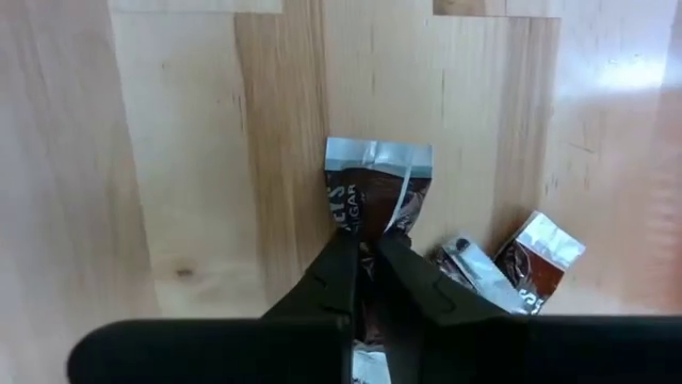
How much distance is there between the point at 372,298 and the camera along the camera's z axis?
0.098 m

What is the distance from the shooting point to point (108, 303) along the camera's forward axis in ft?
0.338

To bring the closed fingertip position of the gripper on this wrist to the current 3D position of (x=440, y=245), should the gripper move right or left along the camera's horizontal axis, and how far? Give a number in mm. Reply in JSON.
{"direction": "right", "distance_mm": 24}

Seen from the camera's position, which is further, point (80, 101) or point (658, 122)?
point (658, 122)

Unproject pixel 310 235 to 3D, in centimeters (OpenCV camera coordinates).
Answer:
(-0.9, 1.4, 11.0)

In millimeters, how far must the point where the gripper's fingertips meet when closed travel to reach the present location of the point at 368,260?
10

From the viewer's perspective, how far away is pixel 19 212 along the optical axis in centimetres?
9.3

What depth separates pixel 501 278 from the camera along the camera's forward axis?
0.114m

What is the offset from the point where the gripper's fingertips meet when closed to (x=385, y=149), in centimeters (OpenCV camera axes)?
(0.3, -3.0, -0.7)

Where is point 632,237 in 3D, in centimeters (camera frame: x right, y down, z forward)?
(11.6, 1.9, 13.5)

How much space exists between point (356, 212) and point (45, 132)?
85mm

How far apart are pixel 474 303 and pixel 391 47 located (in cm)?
7.4

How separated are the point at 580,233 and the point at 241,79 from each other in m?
0.132

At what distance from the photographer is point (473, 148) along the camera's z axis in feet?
0.373

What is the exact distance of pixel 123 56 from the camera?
0.089 metres

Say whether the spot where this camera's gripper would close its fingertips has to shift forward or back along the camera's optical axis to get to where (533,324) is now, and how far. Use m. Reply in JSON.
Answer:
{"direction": "back", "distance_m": 0.073}

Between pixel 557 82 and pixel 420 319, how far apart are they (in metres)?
0.096

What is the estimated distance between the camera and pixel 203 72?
93 millimetres

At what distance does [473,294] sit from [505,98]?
72mm

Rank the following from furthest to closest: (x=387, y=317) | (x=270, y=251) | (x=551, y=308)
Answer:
(x=551, y=308) → (x=270, y=251) → (x=387, y=317)

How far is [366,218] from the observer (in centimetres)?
10.1

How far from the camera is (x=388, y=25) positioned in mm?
100

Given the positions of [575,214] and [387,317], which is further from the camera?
[575,214]

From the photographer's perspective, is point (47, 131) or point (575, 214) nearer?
point (47, 131)

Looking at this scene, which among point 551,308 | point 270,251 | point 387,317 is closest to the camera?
point 387,317

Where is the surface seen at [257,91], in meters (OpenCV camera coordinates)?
(-0.023, -0.028, 0.097)

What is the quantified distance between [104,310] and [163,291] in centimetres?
1.8
